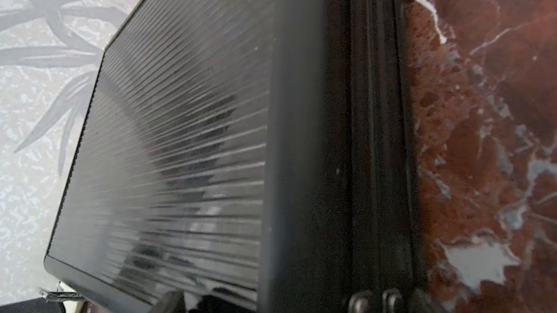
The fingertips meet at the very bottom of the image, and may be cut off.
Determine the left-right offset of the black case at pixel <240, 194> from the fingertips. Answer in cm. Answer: It comes to 1.9 centimeters to the left.
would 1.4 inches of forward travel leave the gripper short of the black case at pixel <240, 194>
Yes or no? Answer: No
